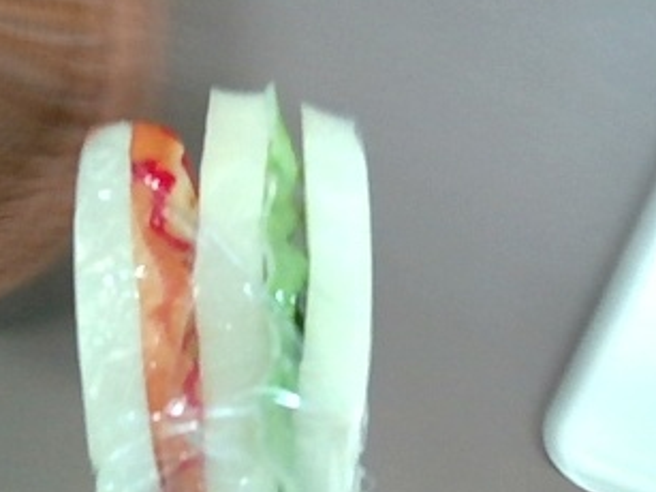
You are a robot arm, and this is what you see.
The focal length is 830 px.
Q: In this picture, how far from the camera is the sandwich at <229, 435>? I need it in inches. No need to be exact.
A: 5 inches
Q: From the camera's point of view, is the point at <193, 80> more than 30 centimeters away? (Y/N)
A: Y
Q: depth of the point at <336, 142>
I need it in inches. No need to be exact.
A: 6 inches
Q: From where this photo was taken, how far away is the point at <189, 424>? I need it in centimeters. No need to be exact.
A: 12 centimeters
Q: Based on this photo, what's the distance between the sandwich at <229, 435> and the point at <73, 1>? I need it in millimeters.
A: 340 millimeters
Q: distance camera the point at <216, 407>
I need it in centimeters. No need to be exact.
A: 12 centimeters
